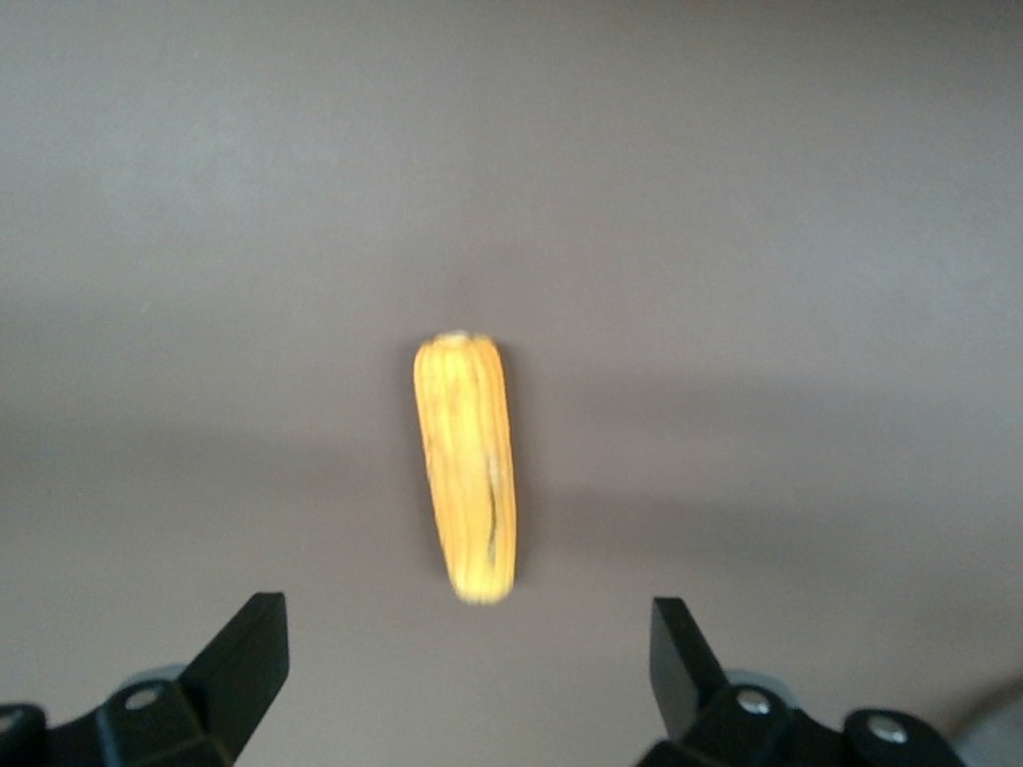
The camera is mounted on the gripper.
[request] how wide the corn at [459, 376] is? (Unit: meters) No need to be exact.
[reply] 0.05 m
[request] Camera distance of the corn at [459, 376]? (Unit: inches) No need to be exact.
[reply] 13 in
